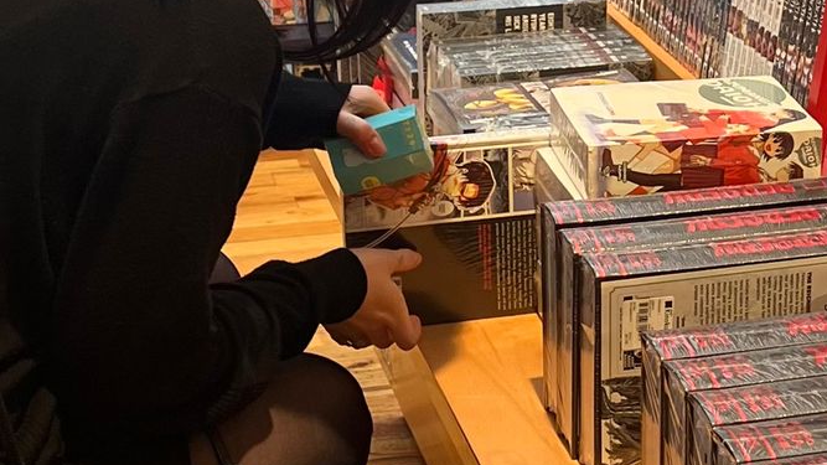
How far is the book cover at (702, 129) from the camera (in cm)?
167.7
